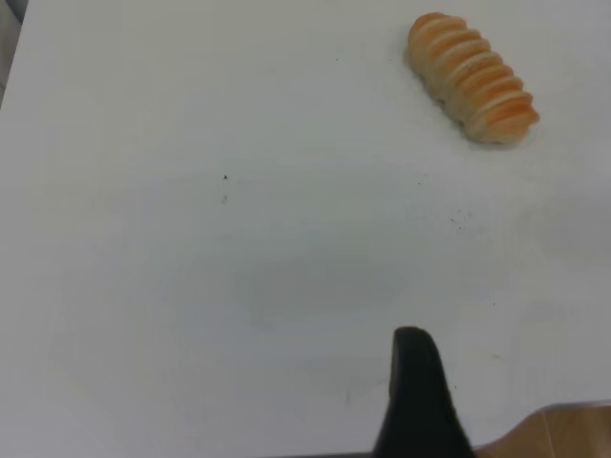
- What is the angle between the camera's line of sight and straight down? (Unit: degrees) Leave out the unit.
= 27
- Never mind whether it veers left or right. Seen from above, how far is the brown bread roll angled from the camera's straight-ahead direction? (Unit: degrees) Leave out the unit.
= 24
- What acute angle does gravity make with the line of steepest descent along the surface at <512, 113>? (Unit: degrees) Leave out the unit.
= 74
